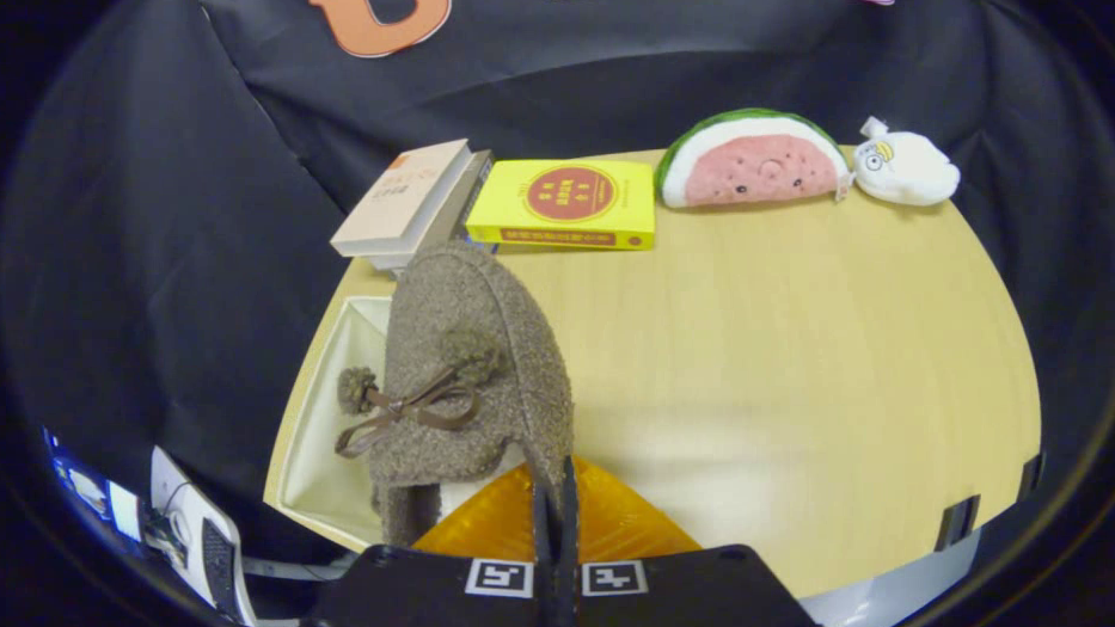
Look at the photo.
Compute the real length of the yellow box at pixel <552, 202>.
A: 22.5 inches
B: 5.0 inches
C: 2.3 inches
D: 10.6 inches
D
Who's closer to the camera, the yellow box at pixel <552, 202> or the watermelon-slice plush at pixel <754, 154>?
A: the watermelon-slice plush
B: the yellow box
A
